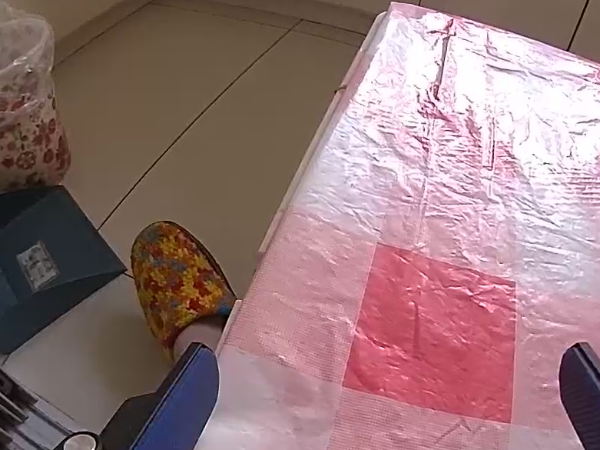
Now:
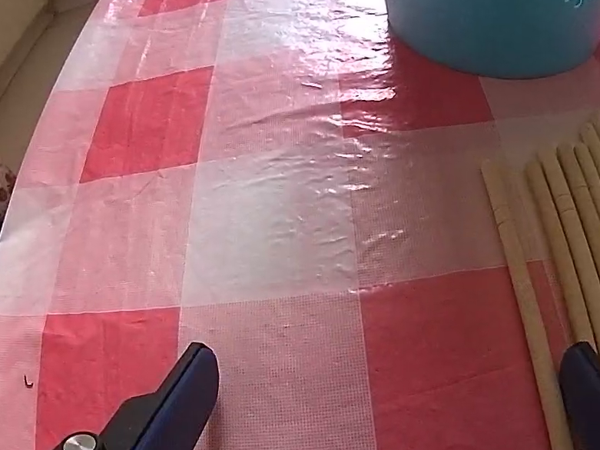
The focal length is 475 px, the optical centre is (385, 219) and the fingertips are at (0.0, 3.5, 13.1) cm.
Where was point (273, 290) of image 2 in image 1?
out of view
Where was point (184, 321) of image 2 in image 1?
out of view
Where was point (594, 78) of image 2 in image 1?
out of view
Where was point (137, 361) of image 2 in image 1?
out of view
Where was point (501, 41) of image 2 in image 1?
out of view
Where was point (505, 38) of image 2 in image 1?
out of view
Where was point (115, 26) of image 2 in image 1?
[376, 142]
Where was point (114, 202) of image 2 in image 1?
[402, 442]
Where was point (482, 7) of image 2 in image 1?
out of view
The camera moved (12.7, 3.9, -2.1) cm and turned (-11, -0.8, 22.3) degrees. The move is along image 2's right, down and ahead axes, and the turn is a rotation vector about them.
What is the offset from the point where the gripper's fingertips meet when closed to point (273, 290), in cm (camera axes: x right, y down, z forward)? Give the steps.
Match in image 1: out of view, so can't triangulate
Depth ≈ 13.6 cm
Right of the camera = (x − centre x) × depth ÷ focal length = (273 − 385) × 13.6 ÷ 475 = -3.2 cm
Down from the camera = (y − centre y) × depth ÷ focal length = (290 − 219) × 13.6 ÷ 475 = 2.0 cm
Offset = (right, down, depth) − fingertips = (-3.2, 2.0, 13.6) − (0.0, 3.5, 13.1) = (-3.2, -1.5, 0.5) cm
Would closing now pinch that exact spot? maybe
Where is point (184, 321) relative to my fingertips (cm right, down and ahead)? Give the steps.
Match in image 1: out of view, so can't triangulate
Depth ≈ 13.1 cm
Right of the camera ≈ -6.0 cm
Down from the camera ≈ 3.1 cm
Offset = (right, down, depth) − fingertips = (-6.0, 3.1, 13.1) − (0.0, 3.5, 13.1) = (-6.0, -0.4, 0.0) cm
Would closing now pinch that exact spot? no
